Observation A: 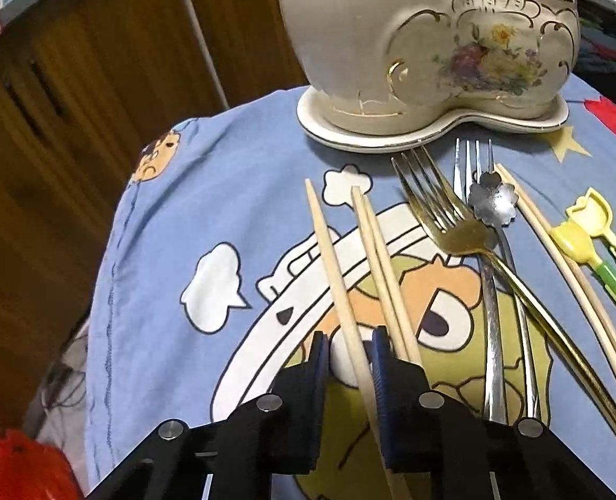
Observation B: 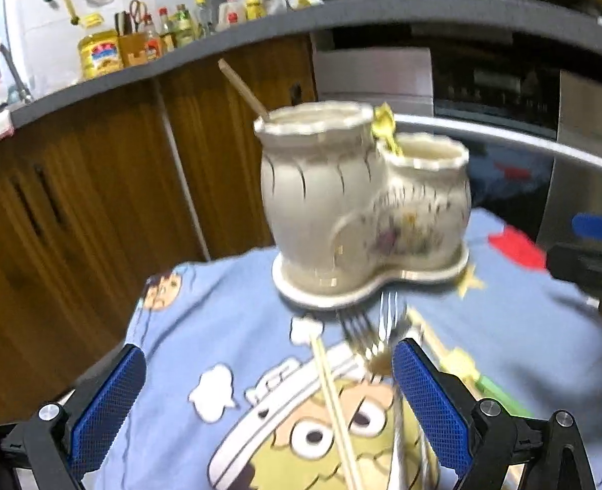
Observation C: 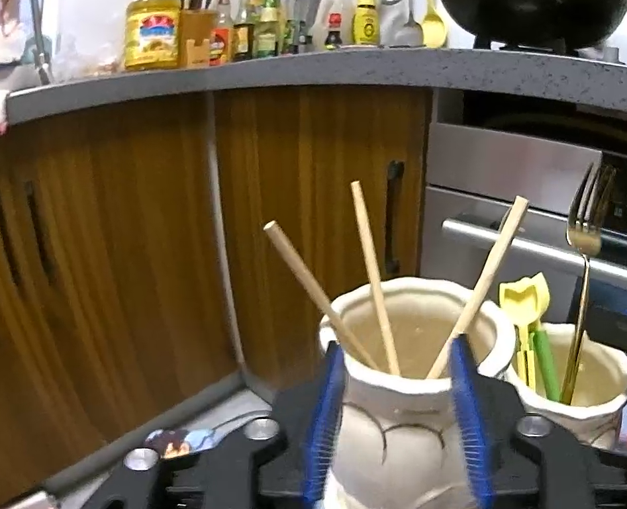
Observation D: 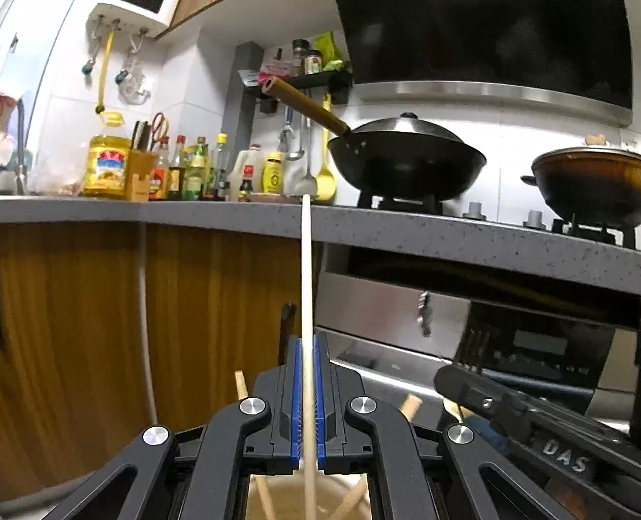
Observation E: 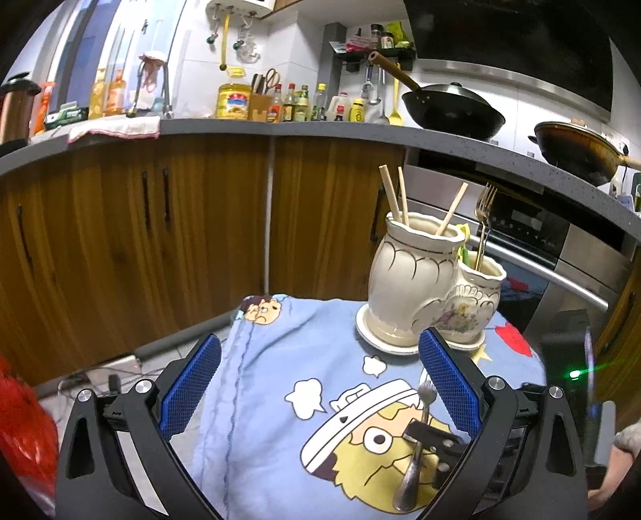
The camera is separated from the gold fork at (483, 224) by 282 mm.
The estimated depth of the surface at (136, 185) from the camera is 493 mm.
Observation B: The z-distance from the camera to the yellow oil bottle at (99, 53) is 768 mm.
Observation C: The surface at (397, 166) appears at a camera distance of 477 mm.
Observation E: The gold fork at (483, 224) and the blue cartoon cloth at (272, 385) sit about 325 mm from each other.
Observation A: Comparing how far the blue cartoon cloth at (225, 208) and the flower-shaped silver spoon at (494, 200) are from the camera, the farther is the blue cartoon cloth.
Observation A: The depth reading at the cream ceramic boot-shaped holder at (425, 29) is 106 mm.
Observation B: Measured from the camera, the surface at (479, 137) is 337 mm away.
